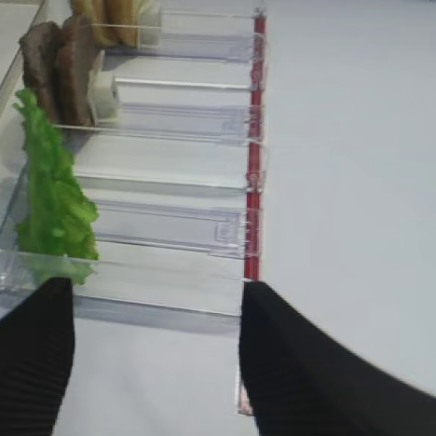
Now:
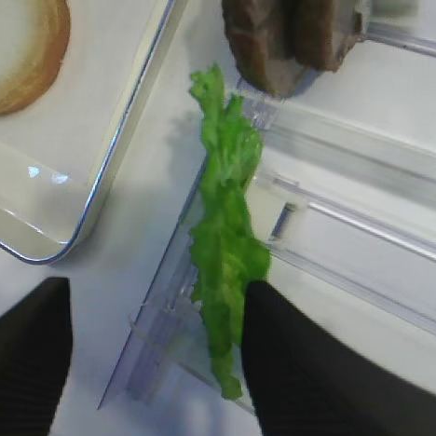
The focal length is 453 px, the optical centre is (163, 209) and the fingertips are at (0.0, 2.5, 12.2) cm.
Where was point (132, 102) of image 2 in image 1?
out of view
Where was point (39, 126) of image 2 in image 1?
out of view
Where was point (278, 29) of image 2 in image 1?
[51, 91]
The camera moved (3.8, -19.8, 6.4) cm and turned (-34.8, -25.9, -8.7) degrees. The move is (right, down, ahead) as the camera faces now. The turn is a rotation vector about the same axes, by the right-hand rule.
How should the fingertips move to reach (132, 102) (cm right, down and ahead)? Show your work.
Same point in image 1: out of view, so can't triangulate
Depth ≈ 23.1 cm
Right of the camera = (x - centre x) × depth / focal length = (132 - 163) × 23.1 / 453 = -1.6 cm
Down from the camera = (y - centre y) × depth / focal length = (102 - 209) × 23.1 / 453 = -5.5 cm
From the fingertips = (right, down, depth) - fingertips = (-1.6, -5.5, 23.1) - (0.0, 2.5, 12.2) = (-1.6, -8.0, 10.9) cm
Between the fingers? no
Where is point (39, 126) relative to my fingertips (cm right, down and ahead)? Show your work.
Same point in image 1: out of view, so can't triangulate
Depth ≈ 27.9 cm
Right of the camera = (x - centre x) × depth / focal length = (39 - 163) × 27.9 / 453 = -7.6 cm
Down from the camera = (y - centre y) × depth / focal length = (126 - 209) × 27.9 / 453 = -5.1 cm
From the fingertips = (right, down, depth) - fingertips = (-7.6, -5.1, 27.9) - (0.0, 2.5, 12.2) = (-7.6, -7.6, 15.7) cm
Between the fingers? no
